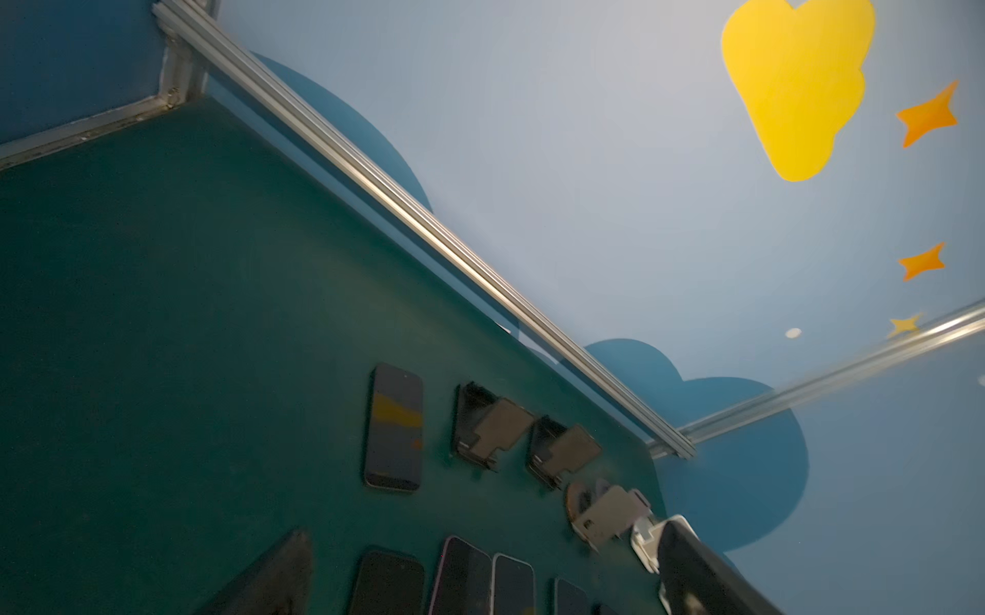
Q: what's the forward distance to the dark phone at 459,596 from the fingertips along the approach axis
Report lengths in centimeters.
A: 14.2 centimeters along the approach axis.
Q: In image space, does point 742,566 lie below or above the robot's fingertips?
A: In the image, point 742,566 is below the robot's fingertips.
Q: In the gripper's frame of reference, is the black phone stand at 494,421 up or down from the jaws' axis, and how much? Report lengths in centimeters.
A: Go 21.4 centimeters down.
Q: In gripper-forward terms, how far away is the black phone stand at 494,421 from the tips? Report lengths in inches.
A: Still 11.1 inches.
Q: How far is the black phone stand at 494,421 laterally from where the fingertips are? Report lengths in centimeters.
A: Close to 1.0 centimeters to the right.
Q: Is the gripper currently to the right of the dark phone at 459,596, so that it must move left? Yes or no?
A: yes
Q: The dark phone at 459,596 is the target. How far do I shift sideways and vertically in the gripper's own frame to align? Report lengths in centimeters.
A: Move the gripper 2.8 centimeters to the left and 31.4 centimeters down.
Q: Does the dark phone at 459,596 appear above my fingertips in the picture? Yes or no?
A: No.
